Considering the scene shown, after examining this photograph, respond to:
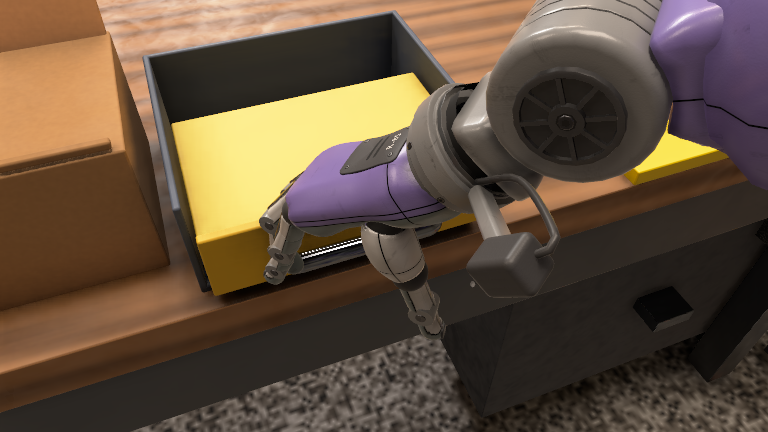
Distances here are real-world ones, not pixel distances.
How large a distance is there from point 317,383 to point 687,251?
2.724 feet

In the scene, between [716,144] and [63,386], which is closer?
[716,144]

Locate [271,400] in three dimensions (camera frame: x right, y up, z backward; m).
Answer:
(-0.255, -0.418, -1.345)

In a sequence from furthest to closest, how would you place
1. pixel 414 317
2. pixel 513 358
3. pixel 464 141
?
pixel 513 358 → pixel 414 317 → pixel 464 141

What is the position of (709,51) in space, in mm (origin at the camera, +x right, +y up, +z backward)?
(103, 52, -188)

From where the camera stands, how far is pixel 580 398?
135.4 centimetres

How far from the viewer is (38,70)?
1.608 feet

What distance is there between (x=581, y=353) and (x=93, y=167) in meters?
1.005

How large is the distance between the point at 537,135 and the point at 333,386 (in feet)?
4.037

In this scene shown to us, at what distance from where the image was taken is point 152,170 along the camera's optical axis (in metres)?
0.581

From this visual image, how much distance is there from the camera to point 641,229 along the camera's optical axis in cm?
69.8

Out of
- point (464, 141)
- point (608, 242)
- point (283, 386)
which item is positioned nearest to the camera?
point (464, 141)

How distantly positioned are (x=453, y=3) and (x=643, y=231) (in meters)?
0.411

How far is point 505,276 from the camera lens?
8.14 inches

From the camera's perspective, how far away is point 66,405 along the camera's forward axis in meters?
0.529

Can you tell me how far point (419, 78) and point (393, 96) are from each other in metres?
0.047

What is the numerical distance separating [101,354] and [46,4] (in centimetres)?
29.9

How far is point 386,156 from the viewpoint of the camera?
301 millimetres

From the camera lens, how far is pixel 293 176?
19.32 inches

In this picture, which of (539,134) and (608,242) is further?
(608,242)

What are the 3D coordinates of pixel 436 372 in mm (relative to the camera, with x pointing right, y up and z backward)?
(124, -368, -1396)

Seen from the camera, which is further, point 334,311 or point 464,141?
point 334,311

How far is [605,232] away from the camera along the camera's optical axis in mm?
671
